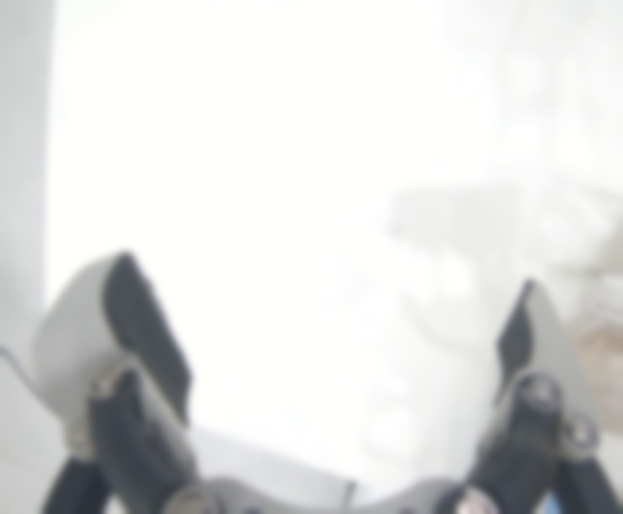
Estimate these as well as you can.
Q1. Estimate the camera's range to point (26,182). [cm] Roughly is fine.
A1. 104 cm

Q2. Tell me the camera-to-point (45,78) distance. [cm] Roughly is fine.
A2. 98 cm

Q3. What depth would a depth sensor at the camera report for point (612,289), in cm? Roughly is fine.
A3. 16 cm

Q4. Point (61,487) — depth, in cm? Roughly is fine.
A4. 8 cm

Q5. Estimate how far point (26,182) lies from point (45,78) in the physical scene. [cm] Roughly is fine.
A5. 28 cm

